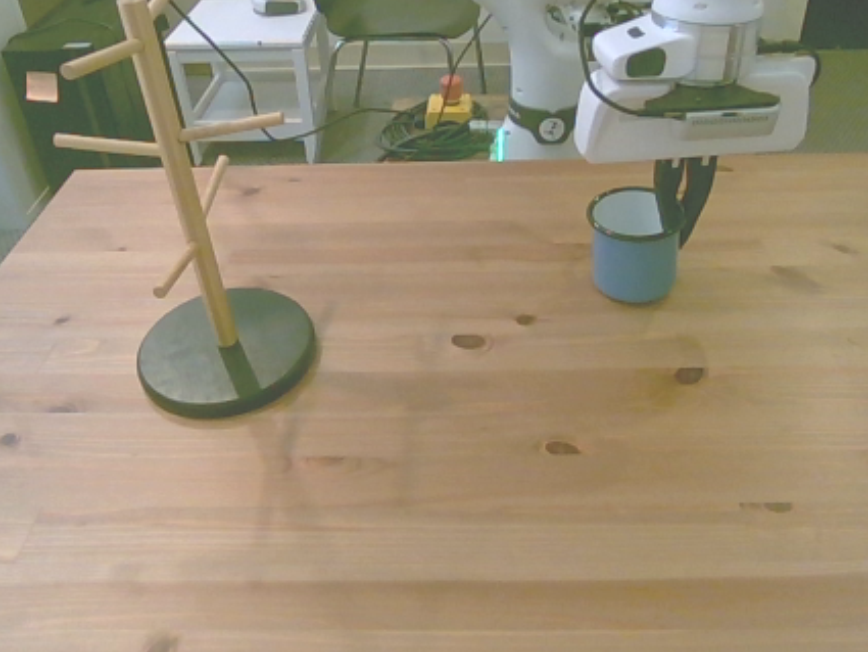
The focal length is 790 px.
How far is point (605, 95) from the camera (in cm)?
64.3
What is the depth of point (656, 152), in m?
0.68
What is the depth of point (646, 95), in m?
0.65
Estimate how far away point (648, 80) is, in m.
0.63
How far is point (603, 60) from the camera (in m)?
0.64
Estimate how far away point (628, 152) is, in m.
0.68
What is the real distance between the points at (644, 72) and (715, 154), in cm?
12.0
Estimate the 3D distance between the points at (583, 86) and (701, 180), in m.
0.14
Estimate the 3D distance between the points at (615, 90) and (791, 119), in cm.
16.4
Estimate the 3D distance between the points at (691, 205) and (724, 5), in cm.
19.3
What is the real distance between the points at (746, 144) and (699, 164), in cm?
4.2
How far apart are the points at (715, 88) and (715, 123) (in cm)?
4.0
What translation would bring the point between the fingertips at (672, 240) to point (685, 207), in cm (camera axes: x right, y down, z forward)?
0.2, -3.1, -2.9
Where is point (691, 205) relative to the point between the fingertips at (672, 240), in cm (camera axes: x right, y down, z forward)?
0.7, -3.2, -3.1
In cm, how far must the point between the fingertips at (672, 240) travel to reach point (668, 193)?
6.0
